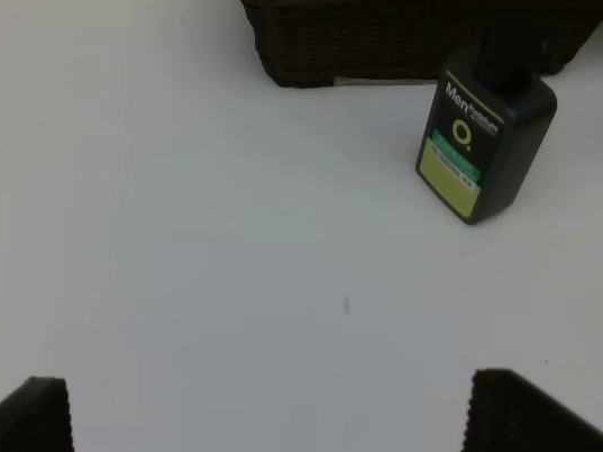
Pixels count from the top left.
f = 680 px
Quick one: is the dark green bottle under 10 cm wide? Yes.
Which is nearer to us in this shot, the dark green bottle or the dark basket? The dark green bottle.
